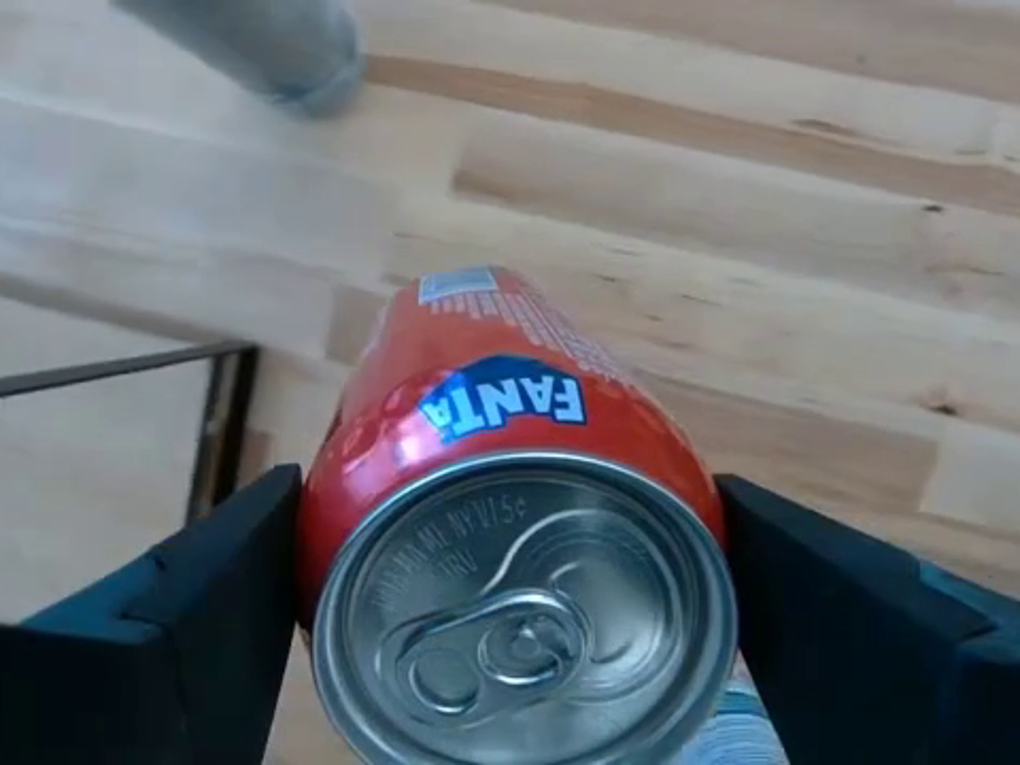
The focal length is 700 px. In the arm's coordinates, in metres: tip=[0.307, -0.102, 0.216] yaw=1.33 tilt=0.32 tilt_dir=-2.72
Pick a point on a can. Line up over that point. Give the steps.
Can: at (517, 615)
Going straight down, the gripper lands at: (523, 503)
Error right in the image ≈ 0.002 m
Error up in the image ≈ -0.007 m
Image right, in the arm's axes = (cos(yaw), sin(yaw)) = (cos(1.33), sin(1.33)) = (0.238, 0.971)
Image up, in the arm's axes = (-sin(yaw), cos(yaw)) = (-0.971, 0.238)
Move = error right × image right + error up × image up = 0.002 × (0.238, 0.971) + (-0.007) × (-0.971, 0.238) = (0.007, 0.000) m
New position = tip + move = (0.307, -0.102) + (0.007, 0.000) = (0.314, -0.102) m
Distance to move = √(0.007² + 0.000²) = 0.007 m
Lined up before moving (within 0.02 m)? 0.007 < 0.02, so yes
